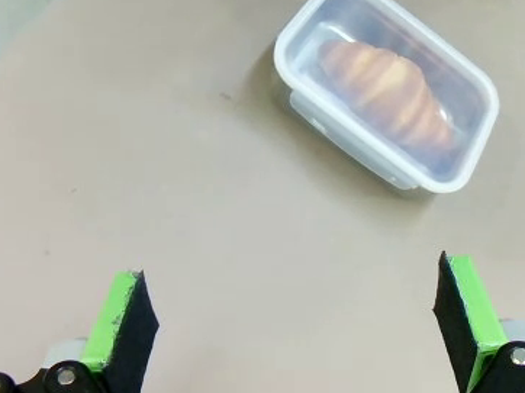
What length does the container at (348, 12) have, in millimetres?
191 millimetres
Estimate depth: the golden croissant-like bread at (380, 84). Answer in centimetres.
43.9 centimetres
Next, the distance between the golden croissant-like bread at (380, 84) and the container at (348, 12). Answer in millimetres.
73 millimetres
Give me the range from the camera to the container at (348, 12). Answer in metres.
0.457 metres
